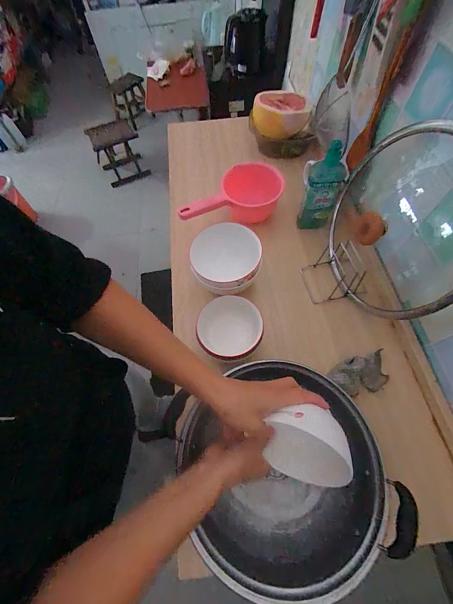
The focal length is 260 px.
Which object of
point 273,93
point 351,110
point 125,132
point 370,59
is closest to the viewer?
point 370,59

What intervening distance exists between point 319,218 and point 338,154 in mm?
154

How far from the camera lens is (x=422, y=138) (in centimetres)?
48.6

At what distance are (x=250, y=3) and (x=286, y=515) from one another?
1476 millimetres

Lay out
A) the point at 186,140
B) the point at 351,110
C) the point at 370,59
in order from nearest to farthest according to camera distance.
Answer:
the point at 370,59 → the point at 351,110 → the point at 186,140

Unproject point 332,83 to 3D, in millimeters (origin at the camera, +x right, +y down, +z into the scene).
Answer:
(242, -500, 593)

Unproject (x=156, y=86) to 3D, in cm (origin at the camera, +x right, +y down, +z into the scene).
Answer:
(-42.5, -129.7, 156.4)

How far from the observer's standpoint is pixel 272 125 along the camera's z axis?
2.486ft

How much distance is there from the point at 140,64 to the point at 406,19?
176.4cm

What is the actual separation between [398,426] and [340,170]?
0.533m

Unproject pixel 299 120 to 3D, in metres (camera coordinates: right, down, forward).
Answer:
(0.208, -0.517, 0.741)

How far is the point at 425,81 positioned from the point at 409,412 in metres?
0.585

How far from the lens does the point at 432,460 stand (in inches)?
18.29

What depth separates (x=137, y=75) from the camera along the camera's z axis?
1.738 metres

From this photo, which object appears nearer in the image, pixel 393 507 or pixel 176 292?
pixel 393 507

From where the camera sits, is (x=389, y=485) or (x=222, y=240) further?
(x=222, y=240)

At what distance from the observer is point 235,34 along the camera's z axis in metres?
1.077

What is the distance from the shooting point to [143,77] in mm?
1701

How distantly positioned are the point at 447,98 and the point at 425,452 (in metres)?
0.594

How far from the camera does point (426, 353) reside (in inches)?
19.27

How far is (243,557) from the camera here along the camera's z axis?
0.352 m

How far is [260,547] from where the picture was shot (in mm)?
357
